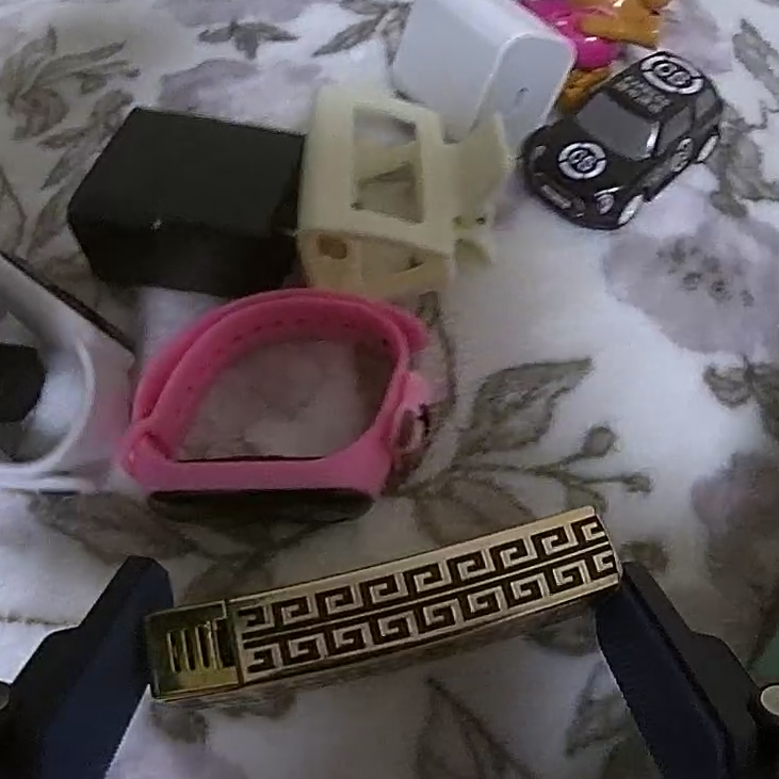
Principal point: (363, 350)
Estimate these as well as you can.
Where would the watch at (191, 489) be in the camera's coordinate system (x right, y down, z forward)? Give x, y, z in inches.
-1.4, 0.8, 4.7
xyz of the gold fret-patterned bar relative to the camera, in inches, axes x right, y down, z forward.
1.0, 1.2, 4.0
